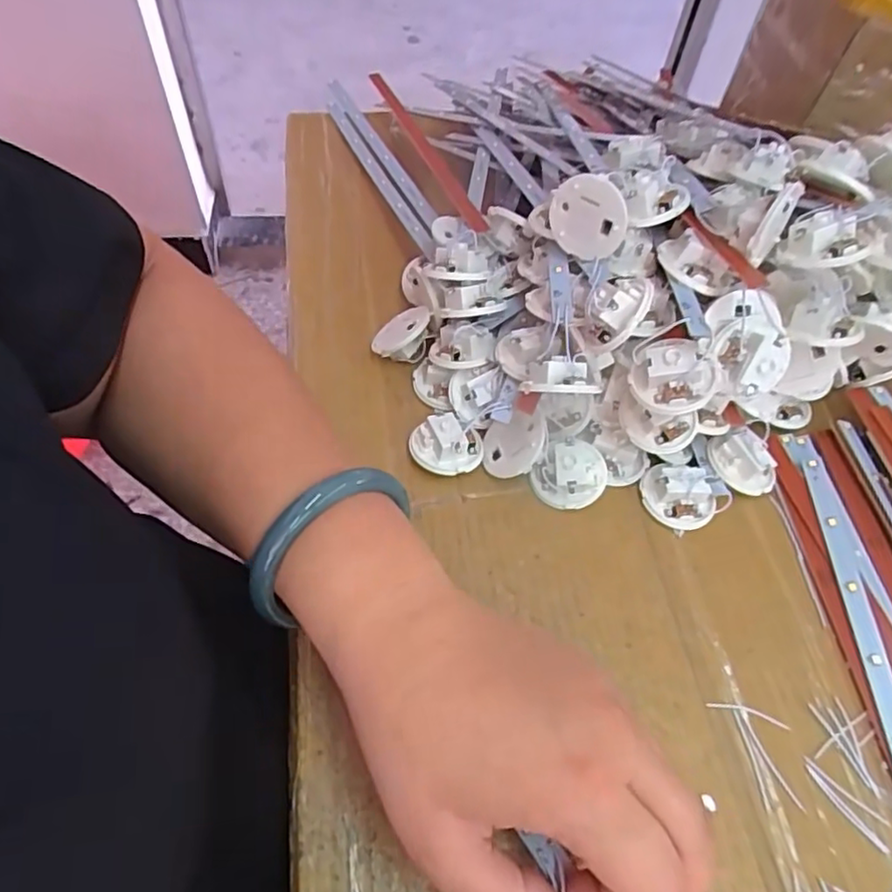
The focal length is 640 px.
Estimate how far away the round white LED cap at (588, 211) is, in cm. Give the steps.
Edge pixels: (588, 173), (588, 261)
Real size ≈ 4.2 cm
Size in the image = 261 - 173 = 88 px
Depth = focal length * real size / size in the image = 640 * 4.2 / 88 = 30.5 cm
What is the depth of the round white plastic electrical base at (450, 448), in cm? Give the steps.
Edge pixels: (407, 446), (483, 446)
Real size ≈ 3.9 cm
Size in the image = 483 - 407 = 76 px
Depth = focal length * real size / size in the image = 640 * 3.9 / 76 = 32.8 cm
